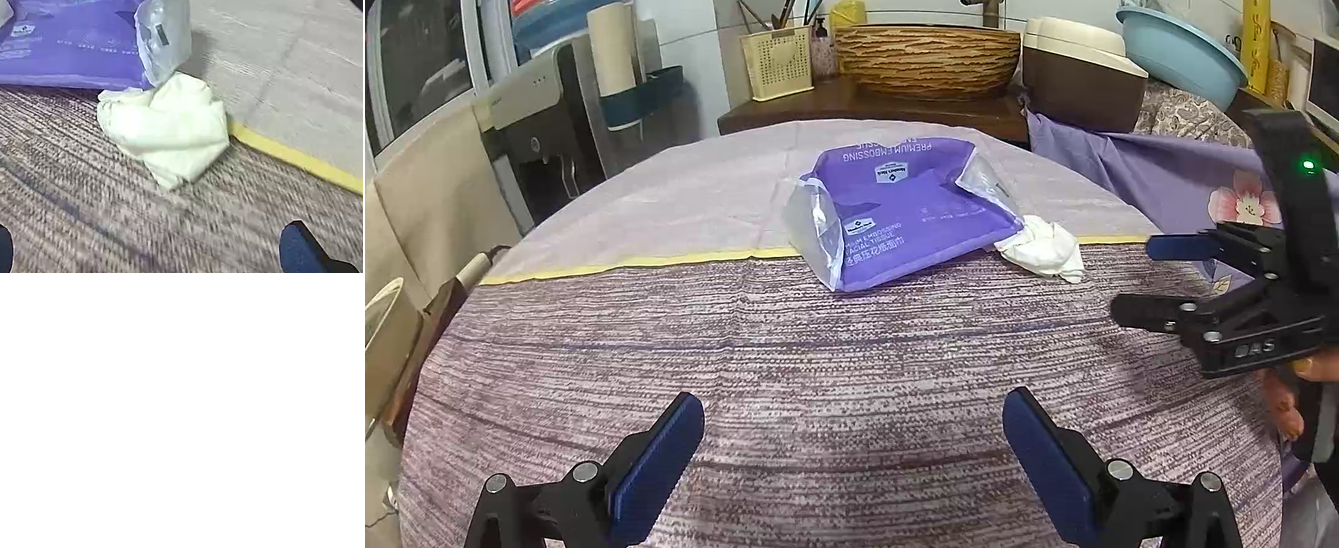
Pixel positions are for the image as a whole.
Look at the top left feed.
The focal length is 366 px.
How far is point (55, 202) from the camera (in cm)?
18.0
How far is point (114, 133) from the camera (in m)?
0.19
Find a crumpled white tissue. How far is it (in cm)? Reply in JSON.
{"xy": [169, 133], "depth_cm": 18.3}
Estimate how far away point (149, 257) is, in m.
0.16
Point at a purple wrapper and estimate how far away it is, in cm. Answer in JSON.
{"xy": [74, 33], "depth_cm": 23.9}
